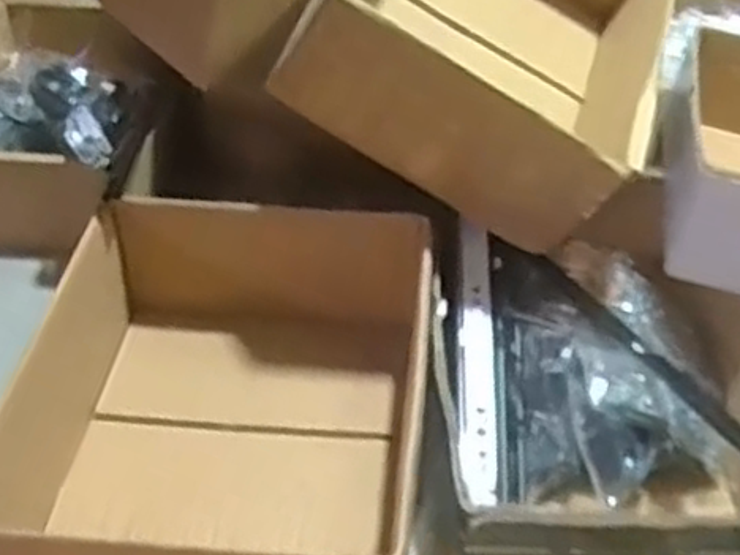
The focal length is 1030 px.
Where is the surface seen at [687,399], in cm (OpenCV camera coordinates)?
(22.2, 8.5, 72.1)

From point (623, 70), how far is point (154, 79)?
460mm

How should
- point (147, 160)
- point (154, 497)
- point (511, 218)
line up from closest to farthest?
1. point (154, 497)
2. point (511, 218)
3. point (147, 160)

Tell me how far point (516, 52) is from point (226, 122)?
27.3cm

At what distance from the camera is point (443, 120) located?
72.9 cm

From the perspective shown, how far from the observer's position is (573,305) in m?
0.801

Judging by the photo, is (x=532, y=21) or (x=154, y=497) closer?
(x=154, y=497)

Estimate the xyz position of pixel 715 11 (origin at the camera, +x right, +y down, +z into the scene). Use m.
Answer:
(0.390, -0.300, 1.152)

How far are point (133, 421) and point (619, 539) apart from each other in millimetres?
359

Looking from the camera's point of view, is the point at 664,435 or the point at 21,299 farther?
the point at 21,299

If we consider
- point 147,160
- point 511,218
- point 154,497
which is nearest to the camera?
point 154,497

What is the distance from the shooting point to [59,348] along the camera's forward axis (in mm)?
705

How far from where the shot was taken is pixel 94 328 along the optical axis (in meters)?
0.778

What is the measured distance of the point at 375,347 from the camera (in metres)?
0.811

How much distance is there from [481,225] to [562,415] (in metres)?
0.159

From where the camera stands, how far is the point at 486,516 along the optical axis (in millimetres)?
600

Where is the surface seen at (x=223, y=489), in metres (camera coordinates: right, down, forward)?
(-0.099, 0.144, 0.706)

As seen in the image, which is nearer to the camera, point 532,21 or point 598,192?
point 598,192

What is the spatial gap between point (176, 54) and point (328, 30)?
222mm

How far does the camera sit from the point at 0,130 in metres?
0.943

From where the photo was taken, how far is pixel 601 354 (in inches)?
28.60

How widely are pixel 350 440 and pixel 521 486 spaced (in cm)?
12.3

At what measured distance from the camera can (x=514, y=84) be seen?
0.893 meters
